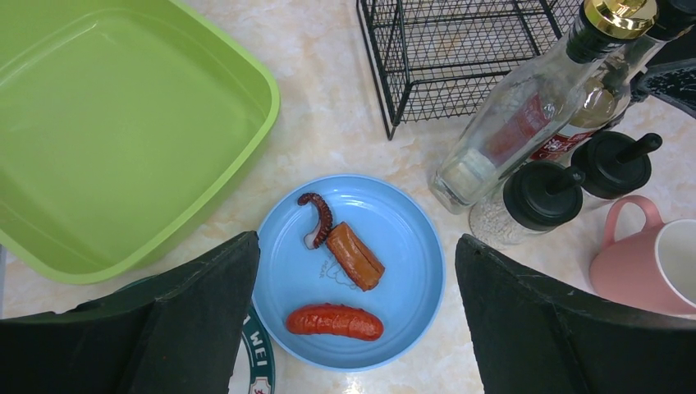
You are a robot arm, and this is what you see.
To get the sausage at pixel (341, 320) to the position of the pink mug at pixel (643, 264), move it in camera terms 10.7 inches right, 2.3 inches up and 0.9 inches back.
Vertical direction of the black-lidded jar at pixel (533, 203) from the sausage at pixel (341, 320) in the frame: up
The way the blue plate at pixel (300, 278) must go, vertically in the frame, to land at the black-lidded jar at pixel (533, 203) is up.
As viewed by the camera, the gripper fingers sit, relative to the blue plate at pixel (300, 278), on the right.
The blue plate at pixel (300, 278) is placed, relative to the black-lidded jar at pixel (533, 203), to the left in this shot.
